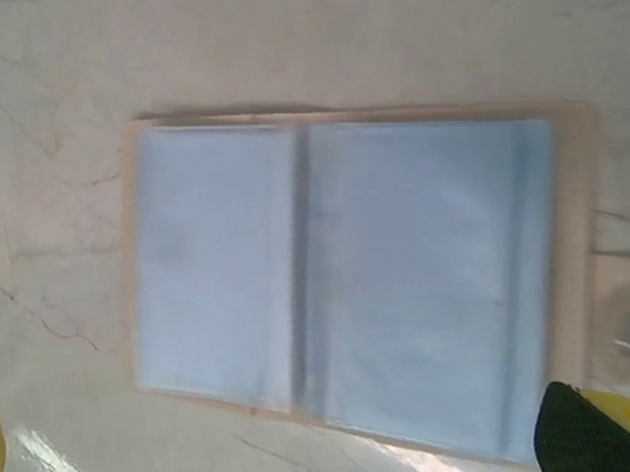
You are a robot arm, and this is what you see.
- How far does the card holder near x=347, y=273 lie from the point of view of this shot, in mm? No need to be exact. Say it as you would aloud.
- One hundred ninety millimetres
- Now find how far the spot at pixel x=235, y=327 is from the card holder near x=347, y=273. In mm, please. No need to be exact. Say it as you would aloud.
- Forty-five millimetres
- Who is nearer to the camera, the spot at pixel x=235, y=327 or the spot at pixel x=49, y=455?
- The spot at pixel x=235, y=327
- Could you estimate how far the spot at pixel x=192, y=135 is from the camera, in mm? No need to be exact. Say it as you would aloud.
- Two hundred four millimetres
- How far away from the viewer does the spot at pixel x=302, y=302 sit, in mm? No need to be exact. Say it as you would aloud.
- One hundred ninety-seven millimetres
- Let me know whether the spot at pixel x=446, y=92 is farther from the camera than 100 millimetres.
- Yes
